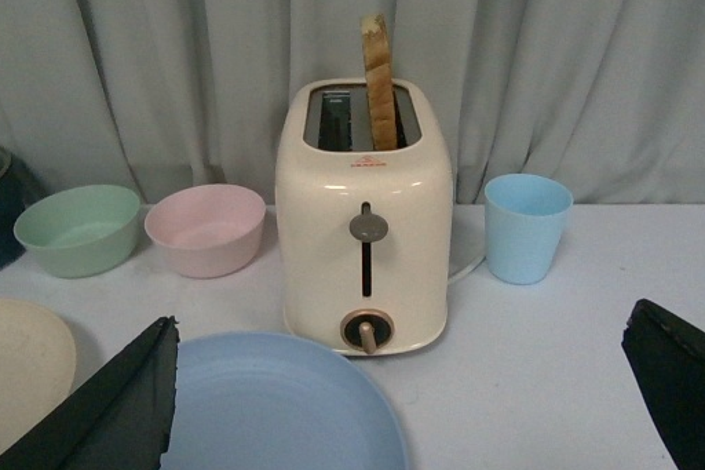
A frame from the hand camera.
Exercise: find the lateral displacement from the fingertips to the blue plate at (267,430). Round it. Answer: Left 6 cm
How far in front of the end effector tip, along its axis, is the blue plate at (267,430)? Round it. Answer: 17 cm
